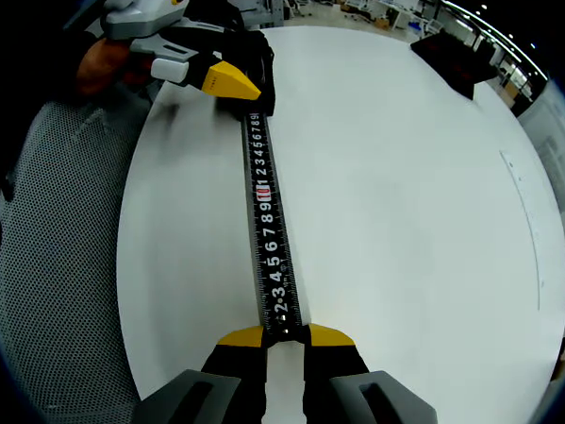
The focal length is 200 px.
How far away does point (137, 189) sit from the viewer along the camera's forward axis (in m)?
0.169

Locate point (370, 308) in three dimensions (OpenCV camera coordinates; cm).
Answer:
(6.4, 6.9, 12.3)

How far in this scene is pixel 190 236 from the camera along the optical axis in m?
0.148

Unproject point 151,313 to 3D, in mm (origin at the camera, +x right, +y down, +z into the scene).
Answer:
(-110, 82, 124)

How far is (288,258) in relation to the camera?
0.393 feet

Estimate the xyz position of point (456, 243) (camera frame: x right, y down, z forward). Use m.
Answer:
(0.167, 0.026, 0.135)

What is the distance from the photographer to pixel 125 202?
0.165 metres

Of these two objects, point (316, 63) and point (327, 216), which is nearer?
point (327, 216)

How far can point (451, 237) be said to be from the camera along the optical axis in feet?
0.451

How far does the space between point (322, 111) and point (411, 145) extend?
4.06 inches

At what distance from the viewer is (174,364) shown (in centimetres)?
10.8

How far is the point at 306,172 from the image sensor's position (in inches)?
6.44

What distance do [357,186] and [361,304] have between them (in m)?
0.094

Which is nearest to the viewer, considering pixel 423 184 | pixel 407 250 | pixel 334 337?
pixel 334 337

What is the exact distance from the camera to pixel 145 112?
22.9 cm

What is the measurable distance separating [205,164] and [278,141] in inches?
2.80

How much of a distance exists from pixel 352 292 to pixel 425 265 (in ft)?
0.233

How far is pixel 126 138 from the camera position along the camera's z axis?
7.81 inches

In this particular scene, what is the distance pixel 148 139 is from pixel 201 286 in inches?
7.55

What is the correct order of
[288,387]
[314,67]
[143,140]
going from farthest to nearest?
1. [314,67]
2. [143,140]
3. [288,387]

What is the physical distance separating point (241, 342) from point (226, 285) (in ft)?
0.199

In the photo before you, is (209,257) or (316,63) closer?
(209,257)

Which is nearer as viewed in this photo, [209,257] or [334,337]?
[334,337]
